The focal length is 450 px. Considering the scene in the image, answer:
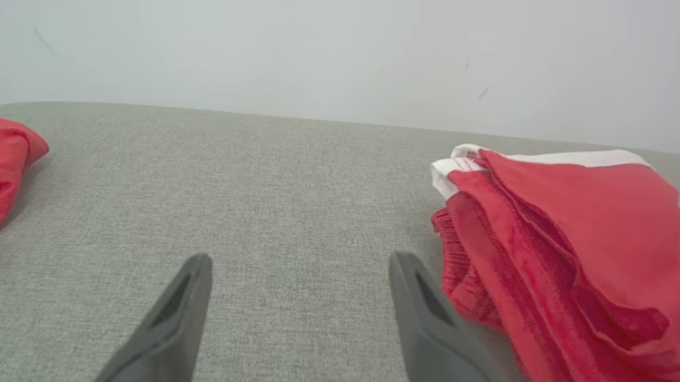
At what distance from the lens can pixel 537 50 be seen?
0.638 meters

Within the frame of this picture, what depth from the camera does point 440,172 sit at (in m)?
0.254

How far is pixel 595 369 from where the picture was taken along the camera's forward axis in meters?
0.170

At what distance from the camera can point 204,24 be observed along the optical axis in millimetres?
588

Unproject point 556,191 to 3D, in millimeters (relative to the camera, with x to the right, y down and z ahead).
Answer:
(113, 1, 242)

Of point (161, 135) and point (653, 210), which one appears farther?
point (161, 135)

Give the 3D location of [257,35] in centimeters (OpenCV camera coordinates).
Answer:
(-10.8, -20.1, 60.0)

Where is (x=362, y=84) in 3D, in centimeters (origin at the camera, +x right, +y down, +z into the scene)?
(3.0, -14.3, 63.8)

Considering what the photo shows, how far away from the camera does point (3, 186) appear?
0.244 metres

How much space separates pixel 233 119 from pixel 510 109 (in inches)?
16.51

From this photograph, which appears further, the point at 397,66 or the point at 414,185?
the point at 397,66

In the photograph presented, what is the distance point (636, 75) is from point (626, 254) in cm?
55.6

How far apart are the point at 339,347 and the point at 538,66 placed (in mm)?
572

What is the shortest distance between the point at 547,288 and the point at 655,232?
0.090 meters

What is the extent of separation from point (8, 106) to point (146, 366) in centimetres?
54.0

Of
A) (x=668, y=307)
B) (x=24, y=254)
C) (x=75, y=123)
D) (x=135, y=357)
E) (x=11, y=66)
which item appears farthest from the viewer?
(x=11, y=66)

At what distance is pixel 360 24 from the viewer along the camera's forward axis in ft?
1.989

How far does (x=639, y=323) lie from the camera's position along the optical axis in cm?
17.0

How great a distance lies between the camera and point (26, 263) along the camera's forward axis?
0.218 m

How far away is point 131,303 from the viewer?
20.5cm

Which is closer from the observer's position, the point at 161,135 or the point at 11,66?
the point at 161,135

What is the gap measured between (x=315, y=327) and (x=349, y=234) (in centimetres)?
7.8

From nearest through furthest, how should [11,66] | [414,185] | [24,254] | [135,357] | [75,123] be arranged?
[135,357], [24,254], [414,185], [75,123], [11,66]
